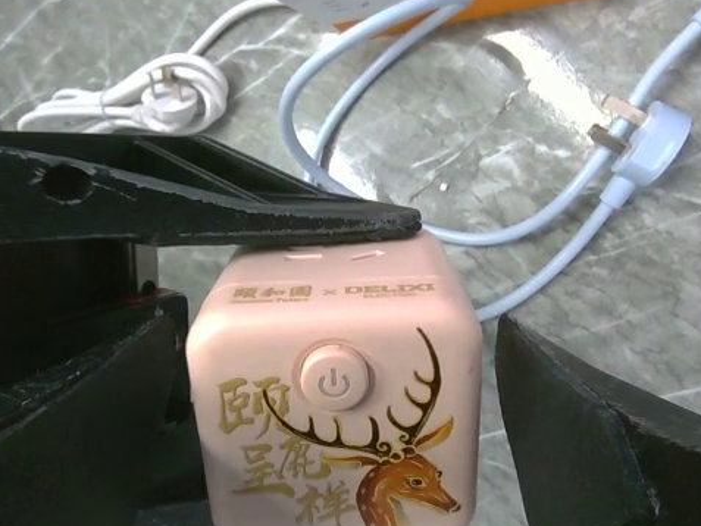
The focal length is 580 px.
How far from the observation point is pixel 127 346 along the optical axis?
12.3cm

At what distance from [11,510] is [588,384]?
0.091 m

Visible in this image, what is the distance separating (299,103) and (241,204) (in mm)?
254

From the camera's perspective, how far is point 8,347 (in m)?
0.138

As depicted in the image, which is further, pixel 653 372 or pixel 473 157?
pixel 473 157

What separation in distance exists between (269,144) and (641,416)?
0.330 metres

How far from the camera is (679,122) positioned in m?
0.249

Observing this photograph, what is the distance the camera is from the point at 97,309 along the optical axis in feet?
0.543

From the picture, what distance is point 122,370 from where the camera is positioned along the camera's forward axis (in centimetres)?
11.8

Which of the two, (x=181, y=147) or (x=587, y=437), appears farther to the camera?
(x=181, y=147)

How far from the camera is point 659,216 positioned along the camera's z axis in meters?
0.281

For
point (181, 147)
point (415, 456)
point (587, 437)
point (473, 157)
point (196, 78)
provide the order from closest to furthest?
point (587, 437), point (415, 456), point (181, 147), point (473, 157), point (196, 78)

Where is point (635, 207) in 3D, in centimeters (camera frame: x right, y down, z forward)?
(14.2, -2.7, 28.5)

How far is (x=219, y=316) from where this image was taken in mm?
107

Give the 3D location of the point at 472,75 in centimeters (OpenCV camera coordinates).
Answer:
(6.8, -10.4, 32.0)

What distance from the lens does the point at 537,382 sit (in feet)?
0.369

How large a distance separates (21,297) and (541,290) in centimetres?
24.7

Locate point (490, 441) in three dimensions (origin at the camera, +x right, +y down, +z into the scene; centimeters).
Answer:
(7.8, 9.9, 32.2)

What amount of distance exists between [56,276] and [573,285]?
24.3 centimetres

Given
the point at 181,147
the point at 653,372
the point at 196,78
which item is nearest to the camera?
the point at 181,147

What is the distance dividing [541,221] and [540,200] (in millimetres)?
21

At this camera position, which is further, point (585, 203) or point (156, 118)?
point (156, 118)

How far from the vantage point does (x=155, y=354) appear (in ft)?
0.447
